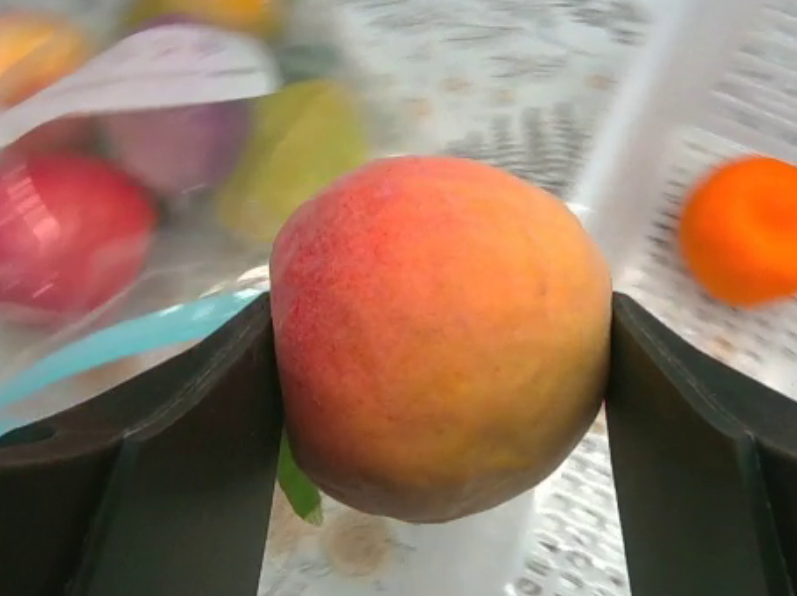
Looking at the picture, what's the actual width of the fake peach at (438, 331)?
5.8 centimetres.

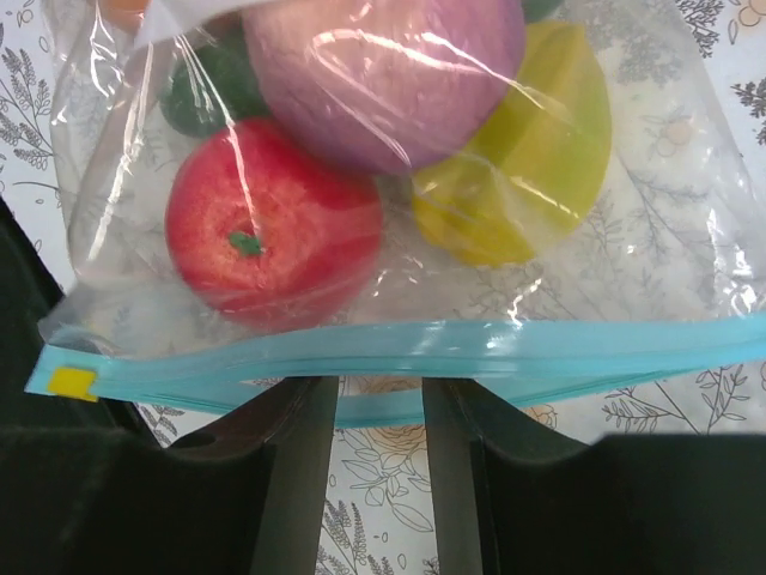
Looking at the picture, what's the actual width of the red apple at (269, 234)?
7.3 centimetres.

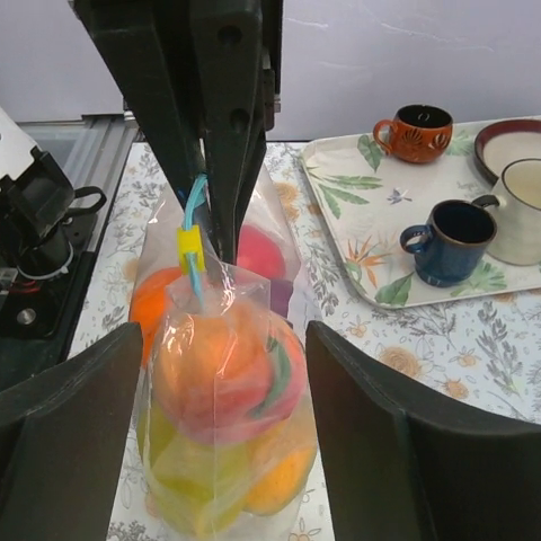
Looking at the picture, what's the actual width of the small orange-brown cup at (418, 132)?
9.9 centimetres.

